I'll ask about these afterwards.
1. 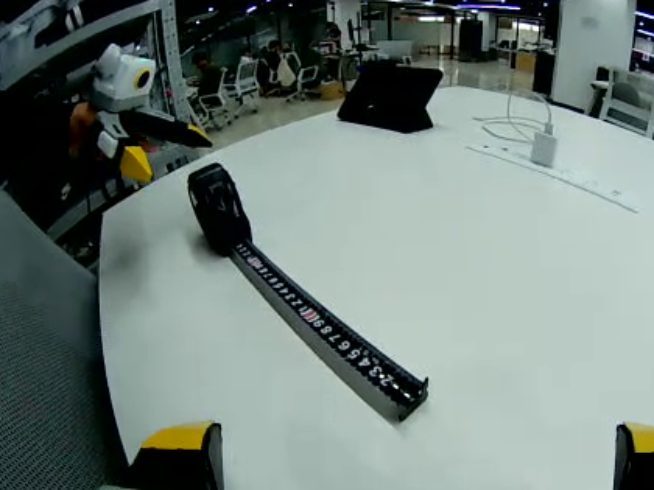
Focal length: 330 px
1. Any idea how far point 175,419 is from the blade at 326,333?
13.4 centimeters.
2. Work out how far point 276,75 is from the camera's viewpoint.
497.6 centimeters.
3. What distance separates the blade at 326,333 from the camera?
22.6 centimeters.
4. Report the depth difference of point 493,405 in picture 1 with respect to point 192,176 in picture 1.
-17.6 centimeters.
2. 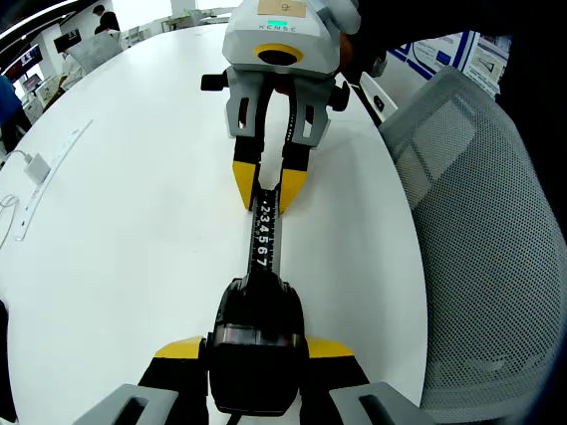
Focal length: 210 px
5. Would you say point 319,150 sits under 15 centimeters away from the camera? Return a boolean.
False
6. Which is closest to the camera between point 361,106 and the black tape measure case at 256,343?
The black tape measure case at 256,343.
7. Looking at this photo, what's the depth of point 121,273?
15.4 centimeters.
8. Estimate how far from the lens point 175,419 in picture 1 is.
20.0 centimeters.
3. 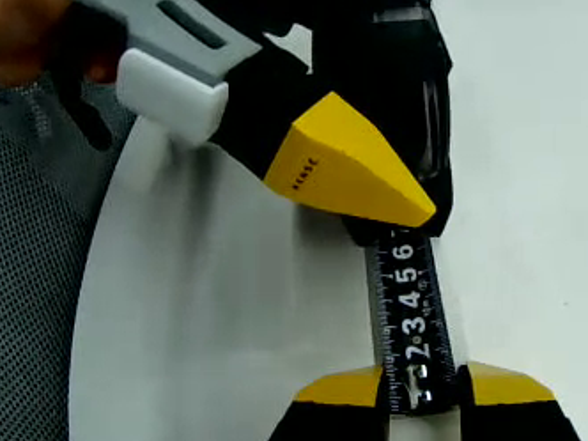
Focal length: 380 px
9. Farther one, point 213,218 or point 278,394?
Point 213,218.
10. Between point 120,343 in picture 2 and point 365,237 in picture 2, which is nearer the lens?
Point 120,343 in picture 2.
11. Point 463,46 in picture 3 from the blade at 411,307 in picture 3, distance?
17.8 centimeters.
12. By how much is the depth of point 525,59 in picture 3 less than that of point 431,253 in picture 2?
3.6 centimeters.
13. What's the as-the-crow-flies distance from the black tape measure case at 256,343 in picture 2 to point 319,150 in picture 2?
24.4 centimeters.
